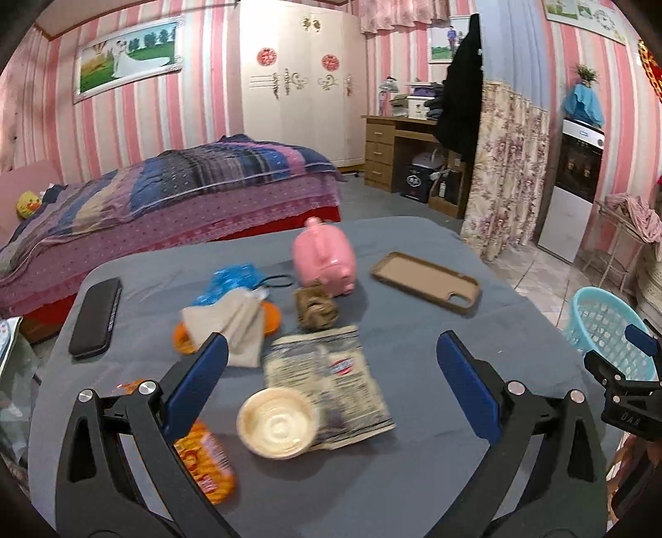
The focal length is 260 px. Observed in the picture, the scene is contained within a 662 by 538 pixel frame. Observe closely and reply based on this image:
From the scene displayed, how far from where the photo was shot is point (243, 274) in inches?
10.80

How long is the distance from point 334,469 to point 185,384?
148mm

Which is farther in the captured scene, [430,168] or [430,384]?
[430,168]

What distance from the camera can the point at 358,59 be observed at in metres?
2.357

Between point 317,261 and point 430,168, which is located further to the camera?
point 430,168

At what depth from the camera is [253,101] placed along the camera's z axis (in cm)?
202.6

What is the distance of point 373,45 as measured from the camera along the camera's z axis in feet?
7.379

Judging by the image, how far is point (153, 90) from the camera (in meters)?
1.755

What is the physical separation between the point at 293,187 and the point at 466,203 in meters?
1.351

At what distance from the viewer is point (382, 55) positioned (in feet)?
7.380

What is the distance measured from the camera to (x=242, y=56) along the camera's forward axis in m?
1.726

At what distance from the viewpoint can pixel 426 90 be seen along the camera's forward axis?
184.5 centimetres

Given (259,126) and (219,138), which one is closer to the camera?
(259,126)

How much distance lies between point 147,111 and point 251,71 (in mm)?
1233

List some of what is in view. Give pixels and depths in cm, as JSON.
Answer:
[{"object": "pink piggy bank", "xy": [325, 256], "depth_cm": 28.0}, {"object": "printed wrapper", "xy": [331, 381], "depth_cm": 20.6}, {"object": "small paper cup", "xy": [277, 422], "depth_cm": 17.0}]

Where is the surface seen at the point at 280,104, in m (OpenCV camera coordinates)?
(-0.507, -1.601, 2.192)

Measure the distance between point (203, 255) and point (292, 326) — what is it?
225mm

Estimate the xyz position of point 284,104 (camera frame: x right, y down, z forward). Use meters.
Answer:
(-0.472, -1.611, 2.211)
